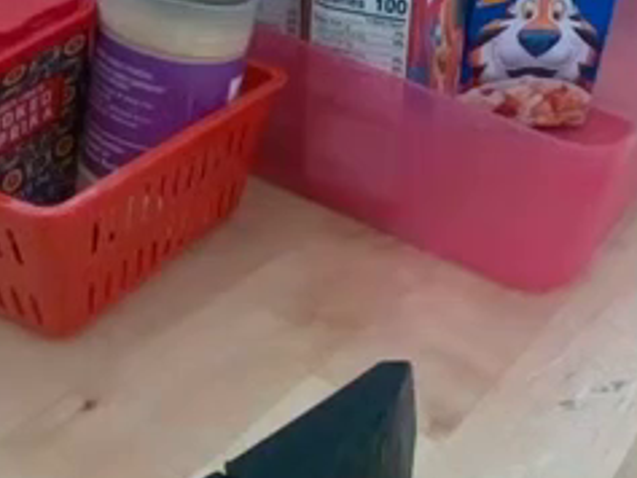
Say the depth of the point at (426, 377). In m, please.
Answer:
0.28
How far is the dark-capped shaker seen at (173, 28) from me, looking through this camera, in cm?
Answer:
28
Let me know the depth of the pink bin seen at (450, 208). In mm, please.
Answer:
305
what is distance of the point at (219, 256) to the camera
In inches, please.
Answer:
13
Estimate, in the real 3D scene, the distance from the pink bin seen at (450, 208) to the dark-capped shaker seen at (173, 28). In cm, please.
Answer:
11
